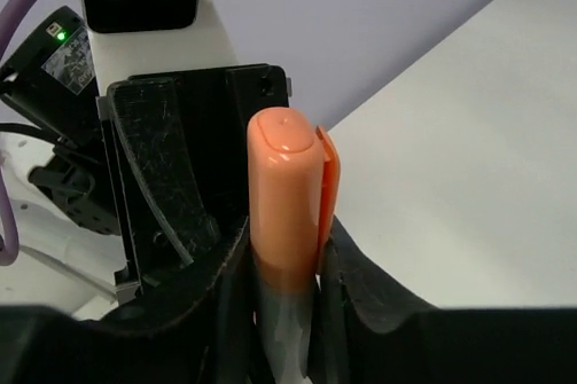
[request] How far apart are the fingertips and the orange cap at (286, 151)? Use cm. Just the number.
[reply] 6
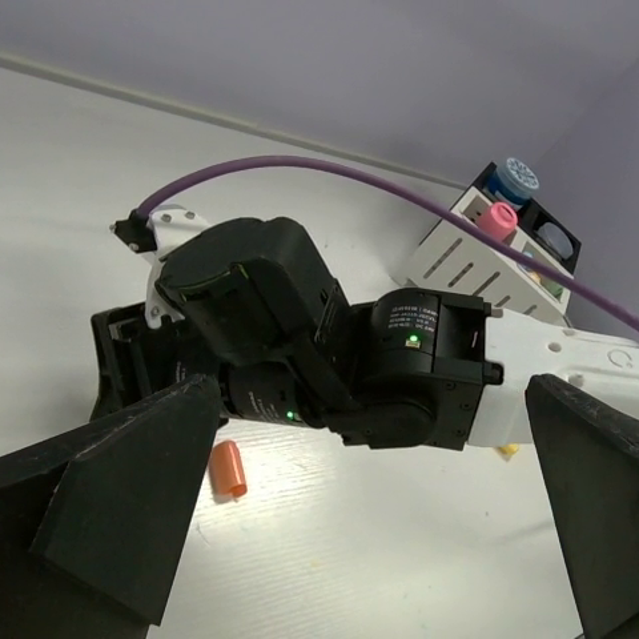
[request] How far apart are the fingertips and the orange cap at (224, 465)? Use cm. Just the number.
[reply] 31
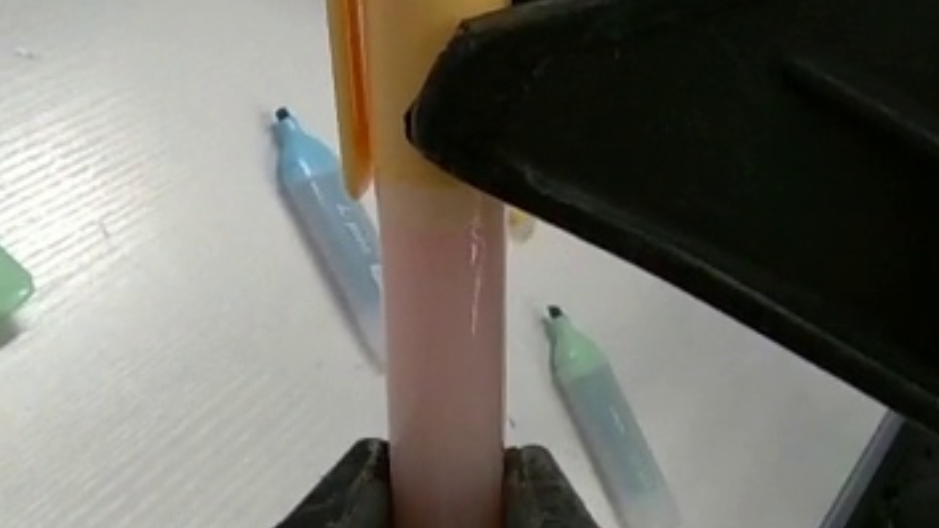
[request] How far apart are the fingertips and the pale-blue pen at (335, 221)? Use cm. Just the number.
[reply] 24
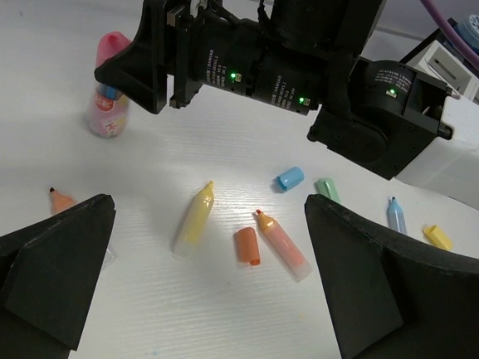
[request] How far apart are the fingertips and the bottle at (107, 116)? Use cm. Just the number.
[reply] 25
